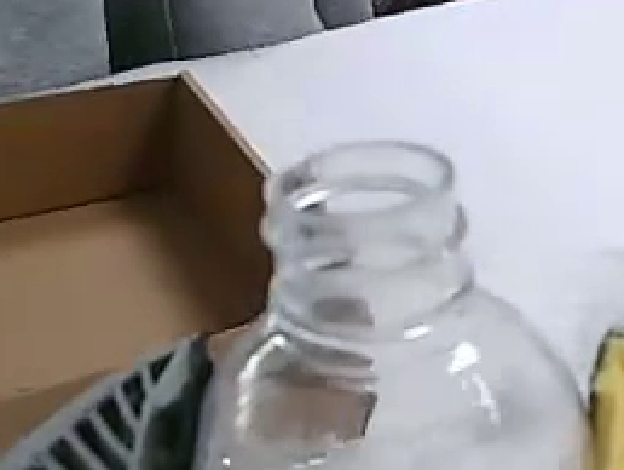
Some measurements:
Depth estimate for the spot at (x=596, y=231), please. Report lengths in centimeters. 49.6 centimeters
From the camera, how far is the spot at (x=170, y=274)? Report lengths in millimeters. 450 millimeters
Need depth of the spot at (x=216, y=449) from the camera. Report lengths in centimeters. 11.8 centimeters
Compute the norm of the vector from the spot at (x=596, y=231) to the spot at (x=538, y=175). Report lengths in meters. 0.053 meters
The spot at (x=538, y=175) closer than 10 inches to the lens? no
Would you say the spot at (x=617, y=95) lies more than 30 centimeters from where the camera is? yes
